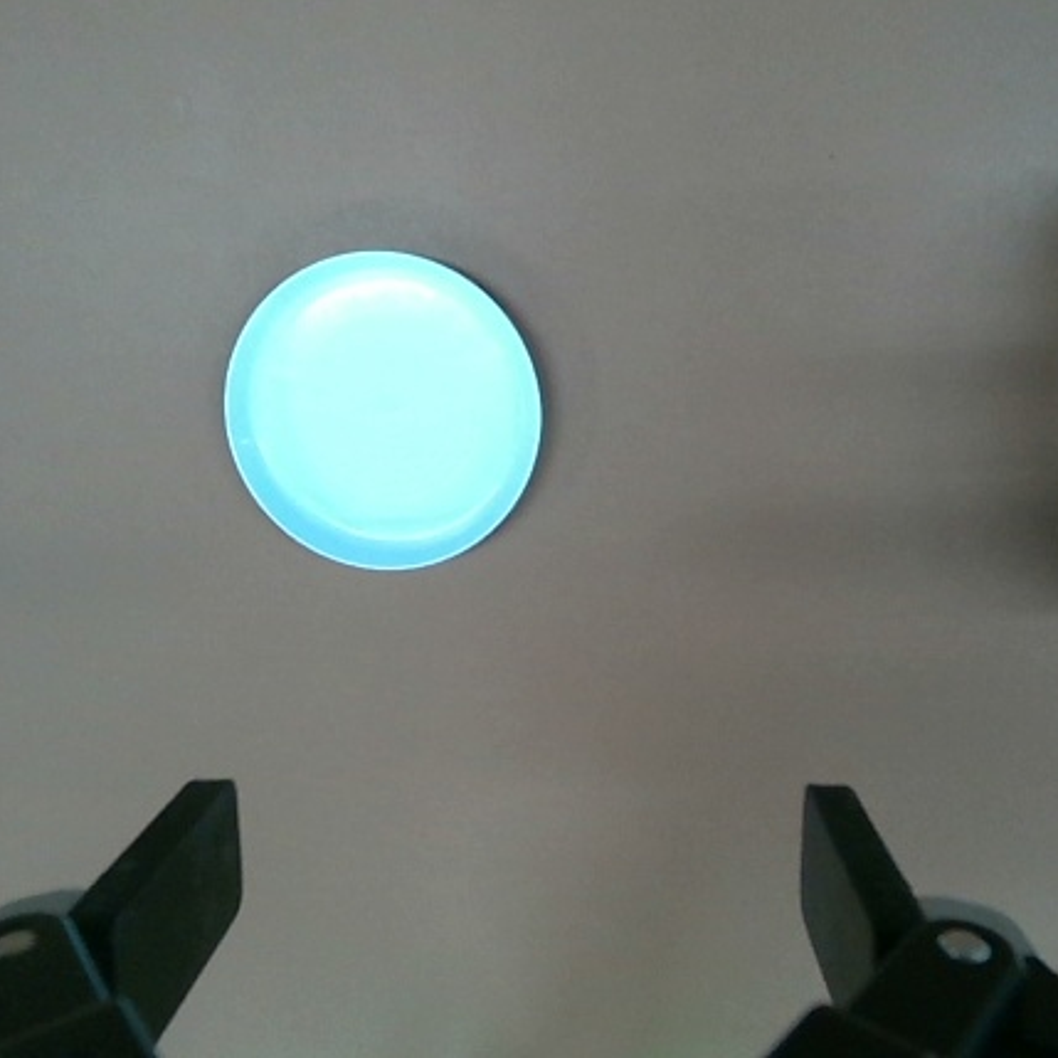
[request] Grasp planning: width of the blue plate (centimeters)? Digits only.
[reply] 18.4
